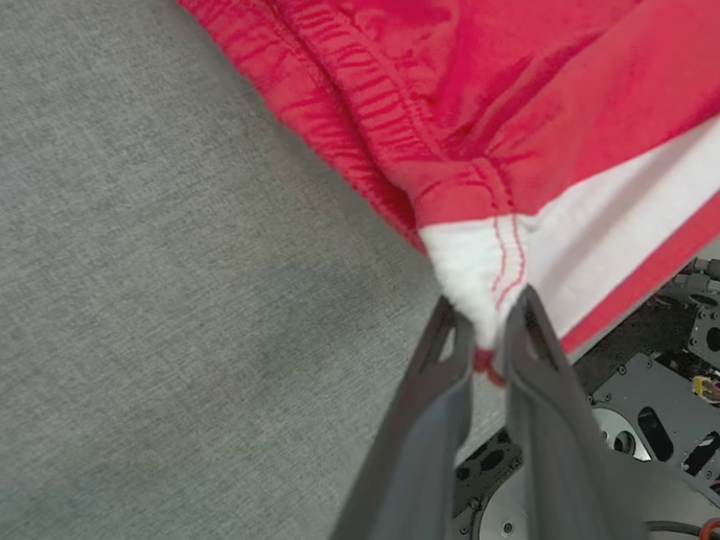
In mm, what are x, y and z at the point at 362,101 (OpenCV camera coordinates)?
(1, -47, 146)

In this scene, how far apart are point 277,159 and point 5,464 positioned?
115 millimetres

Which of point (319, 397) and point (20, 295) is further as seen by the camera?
point (319, 397)

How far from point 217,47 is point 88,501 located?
14.2 cm

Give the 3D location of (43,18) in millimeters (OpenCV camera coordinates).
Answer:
(-88, -71, 161)

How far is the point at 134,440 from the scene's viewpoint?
6.61 inches

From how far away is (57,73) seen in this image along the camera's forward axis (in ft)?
0.530

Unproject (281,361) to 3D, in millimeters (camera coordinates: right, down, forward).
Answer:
(-25, 30, 178)

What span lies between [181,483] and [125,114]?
0.370 feet

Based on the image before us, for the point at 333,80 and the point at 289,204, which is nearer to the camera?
the point at 333,80

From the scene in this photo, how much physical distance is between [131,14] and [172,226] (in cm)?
6.4

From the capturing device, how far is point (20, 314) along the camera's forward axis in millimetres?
160

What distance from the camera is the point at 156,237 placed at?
167 millimetres

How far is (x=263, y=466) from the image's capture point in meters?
0.178

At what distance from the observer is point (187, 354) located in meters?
0.171

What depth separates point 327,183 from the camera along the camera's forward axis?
0.586ft

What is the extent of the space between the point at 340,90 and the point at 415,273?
2.76 inches

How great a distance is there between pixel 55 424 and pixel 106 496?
2.6 centimetres

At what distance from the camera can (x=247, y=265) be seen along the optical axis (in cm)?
17.4

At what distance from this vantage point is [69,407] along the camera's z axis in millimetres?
164
